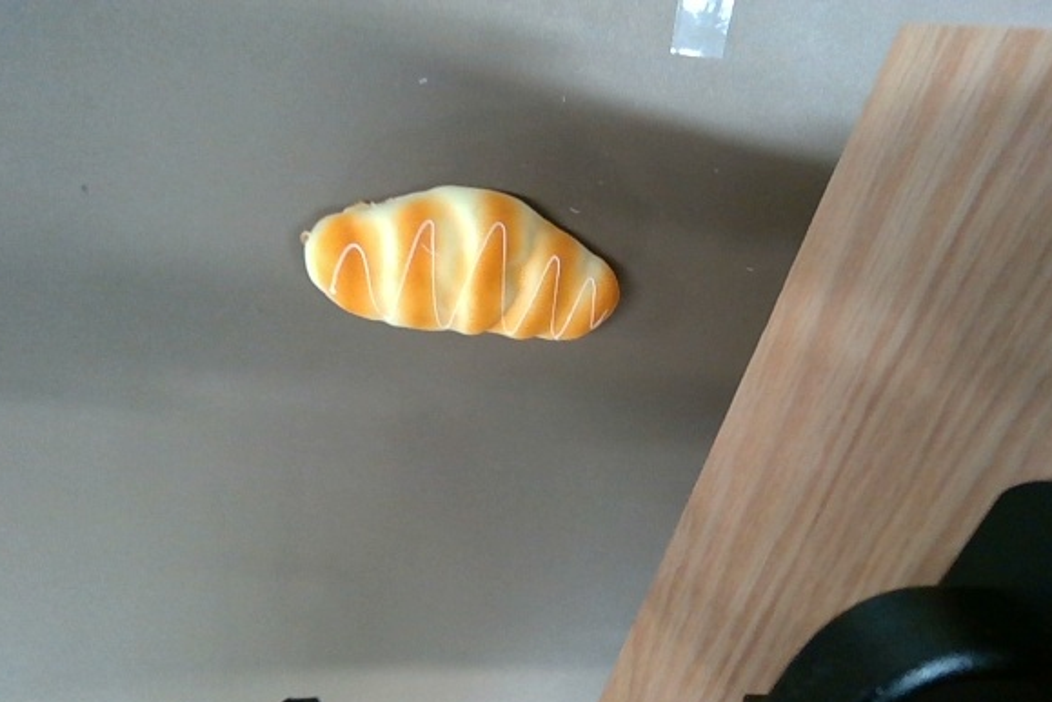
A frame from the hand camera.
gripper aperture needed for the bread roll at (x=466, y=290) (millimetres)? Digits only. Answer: 60
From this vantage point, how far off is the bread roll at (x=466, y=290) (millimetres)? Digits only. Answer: 291
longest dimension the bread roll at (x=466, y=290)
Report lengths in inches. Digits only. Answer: 5.3
